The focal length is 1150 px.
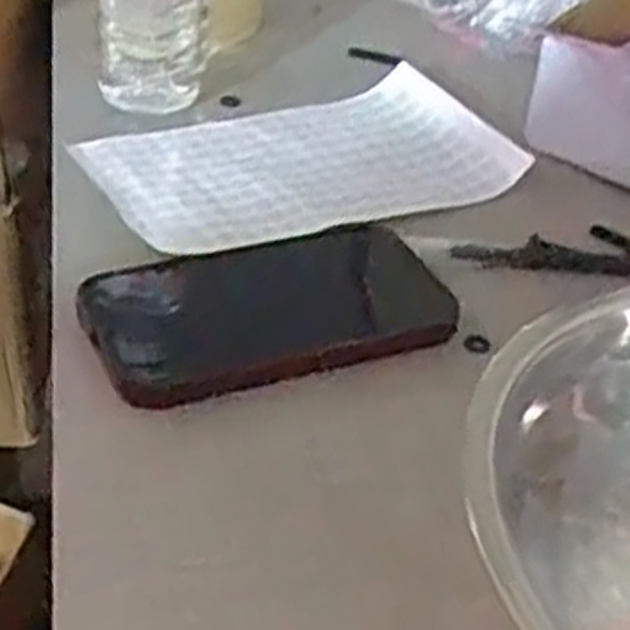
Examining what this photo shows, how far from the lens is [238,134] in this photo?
652 mm

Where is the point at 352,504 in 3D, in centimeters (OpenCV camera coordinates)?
(1.4, 7.1, 43.5)

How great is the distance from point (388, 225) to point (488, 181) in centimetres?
8.2

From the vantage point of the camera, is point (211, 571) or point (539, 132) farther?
point (539, 132)

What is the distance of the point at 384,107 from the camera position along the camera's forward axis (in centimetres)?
68.5

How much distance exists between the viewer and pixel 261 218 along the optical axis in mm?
569

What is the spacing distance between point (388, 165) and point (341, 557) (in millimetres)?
290

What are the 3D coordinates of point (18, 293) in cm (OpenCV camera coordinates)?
(-21.5, -1.5, 81.5)

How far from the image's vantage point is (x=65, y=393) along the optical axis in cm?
47.4

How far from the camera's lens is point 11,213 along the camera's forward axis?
0.773m

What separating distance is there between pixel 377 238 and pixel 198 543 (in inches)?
8.48

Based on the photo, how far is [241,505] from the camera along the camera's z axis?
0.428 meters

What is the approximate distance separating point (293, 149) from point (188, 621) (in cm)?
32.1

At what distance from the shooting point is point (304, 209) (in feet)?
1.938

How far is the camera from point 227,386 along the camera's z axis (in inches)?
18.83

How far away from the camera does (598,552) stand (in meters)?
0.427

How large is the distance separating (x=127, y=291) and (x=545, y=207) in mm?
244

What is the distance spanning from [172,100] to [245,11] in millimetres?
133

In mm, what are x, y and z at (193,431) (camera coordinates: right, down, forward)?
(-49, 47, 459)
